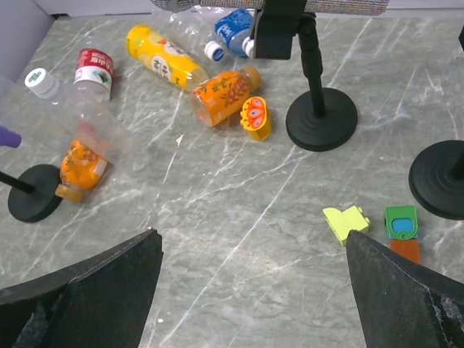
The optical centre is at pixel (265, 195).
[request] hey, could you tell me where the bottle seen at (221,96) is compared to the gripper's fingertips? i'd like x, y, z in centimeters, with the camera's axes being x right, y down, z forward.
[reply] (-6.2, -17.1, 34.8)
